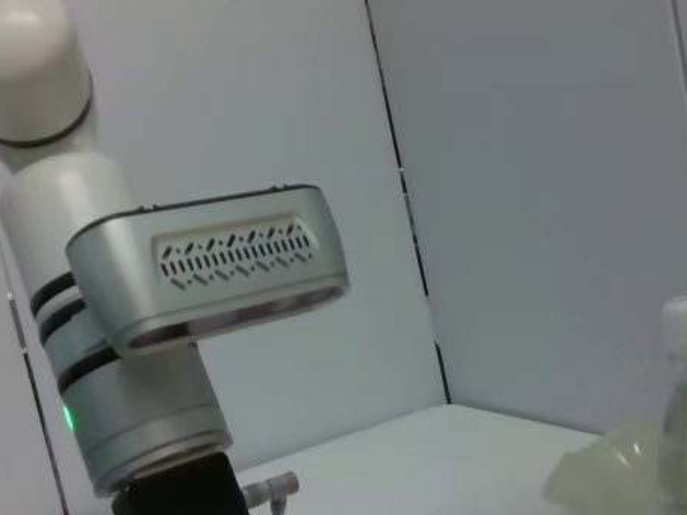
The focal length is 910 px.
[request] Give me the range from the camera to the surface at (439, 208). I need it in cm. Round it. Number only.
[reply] 91
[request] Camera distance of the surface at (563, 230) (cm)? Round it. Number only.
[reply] 75
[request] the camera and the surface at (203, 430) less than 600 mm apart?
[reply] yes
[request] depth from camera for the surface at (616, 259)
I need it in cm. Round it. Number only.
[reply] 70
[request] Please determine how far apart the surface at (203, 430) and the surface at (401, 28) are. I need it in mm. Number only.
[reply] 617
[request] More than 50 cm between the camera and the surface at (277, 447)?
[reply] yes
